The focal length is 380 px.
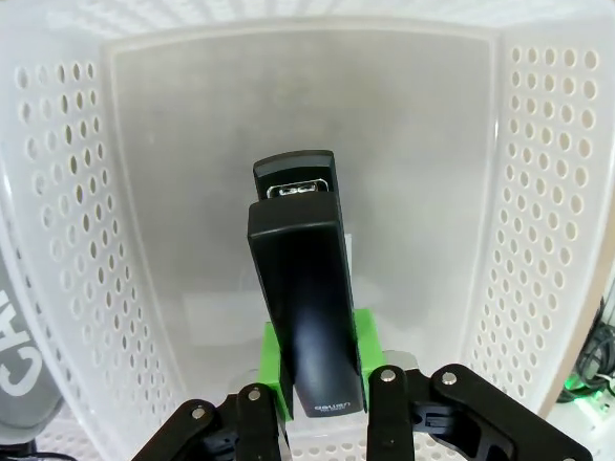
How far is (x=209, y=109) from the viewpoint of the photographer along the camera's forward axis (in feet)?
0.515

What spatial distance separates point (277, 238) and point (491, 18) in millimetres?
133

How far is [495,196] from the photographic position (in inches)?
7.29

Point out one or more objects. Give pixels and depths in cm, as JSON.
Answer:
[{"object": "stapler", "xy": [302, 289], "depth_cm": 11.3}, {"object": "grey pouch", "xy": [5, 341], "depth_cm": 15.5}]

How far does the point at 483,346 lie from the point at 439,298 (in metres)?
0.045

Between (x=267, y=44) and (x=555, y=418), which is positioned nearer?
(x=267, y=44)

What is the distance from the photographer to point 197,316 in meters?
0.197

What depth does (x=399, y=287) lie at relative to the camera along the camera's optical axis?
0.669 feet

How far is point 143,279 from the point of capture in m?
0.182

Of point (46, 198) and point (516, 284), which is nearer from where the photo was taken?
point (46, 198)

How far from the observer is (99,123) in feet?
0.469

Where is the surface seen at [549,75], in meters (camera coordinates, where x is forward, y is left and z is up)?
(0.131, -0.104, 0.067)

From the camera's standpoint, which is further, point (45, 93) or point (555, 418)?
point (555, 418)

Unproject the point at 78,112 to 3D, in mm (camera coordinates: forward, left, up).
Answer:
(126, 90, 46)

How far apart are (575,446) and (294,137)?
15.5cm

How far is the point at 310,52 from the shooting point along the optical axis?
0.152 metres

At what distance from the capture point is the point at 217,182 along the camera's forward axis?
0.559 ft

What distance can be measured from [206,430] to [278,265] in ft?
0.168
